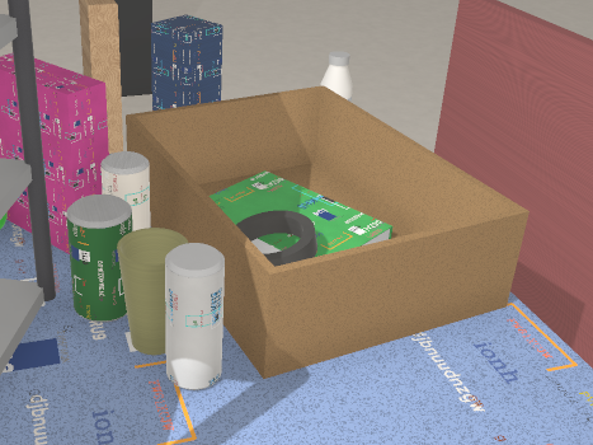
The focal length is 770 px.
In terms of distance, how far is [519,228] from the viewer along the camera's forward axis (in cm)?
83.3

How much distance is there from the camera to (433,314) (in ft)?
2.725

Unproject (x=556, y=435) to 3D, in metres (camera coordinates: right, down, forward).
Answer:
(0.227, 0.186, 0.722)

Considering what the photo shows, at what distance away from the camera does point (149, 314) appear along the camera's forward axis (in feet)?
2.408

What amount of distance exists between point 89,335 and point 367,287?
285 mm

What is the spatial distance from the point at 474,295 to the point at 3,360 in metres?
0.487

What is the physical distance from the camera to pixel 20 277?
0.858 m

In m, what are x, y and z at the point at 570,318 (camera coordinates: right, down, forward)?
(0.375, 0.131, 1.126)

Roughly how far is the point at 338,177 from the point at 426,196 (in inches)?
7.61

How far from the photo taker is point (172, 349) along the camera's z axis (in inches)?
27.84

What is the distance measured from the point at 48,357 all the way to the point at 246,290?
208mm

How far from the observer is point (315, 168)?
1.151m

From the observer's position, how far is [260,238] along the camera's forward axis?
928 mm

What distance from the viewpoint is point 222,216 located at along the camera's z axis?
0.772 metres

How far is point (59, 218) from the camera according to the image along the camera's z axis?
890 mm

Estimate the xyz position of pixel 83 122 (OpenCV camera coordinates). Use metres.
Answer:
(-0.233, -0.109, 0.827)

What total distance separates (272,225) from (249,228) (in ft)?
0.094
